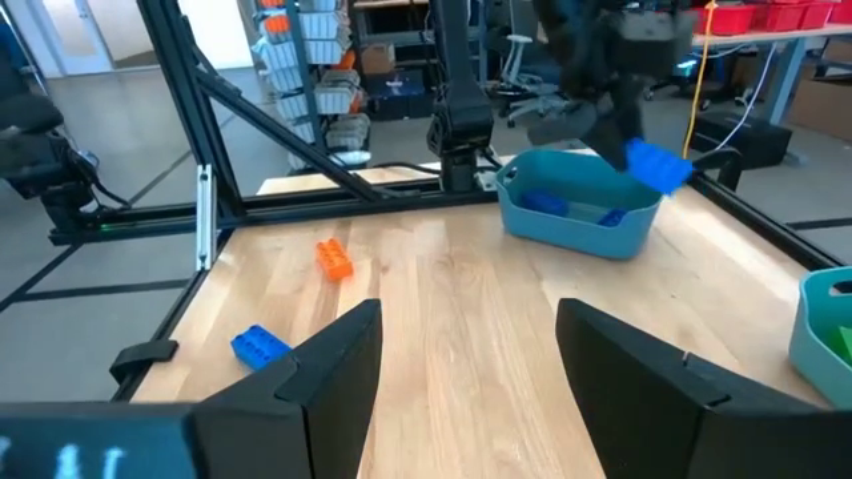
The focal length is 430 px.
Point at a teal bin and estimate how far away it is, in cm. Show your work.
Pixel: (823, 313)
Endpoints: (820, 270), (820, 391)
Size in the image = 391 - 270 = 121 px
Real size ~ 9.7 cm
Depth = focal length * real size / size in the image = 430 * 9.7 / 121 = 34.5 cm
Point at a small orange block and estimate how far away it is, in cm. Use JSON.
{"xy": [333, 258], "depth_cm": 53.9}
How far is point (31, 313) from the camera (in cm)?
208.7
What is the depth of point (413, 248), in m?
0.579
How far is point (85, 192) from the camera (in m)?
0.641
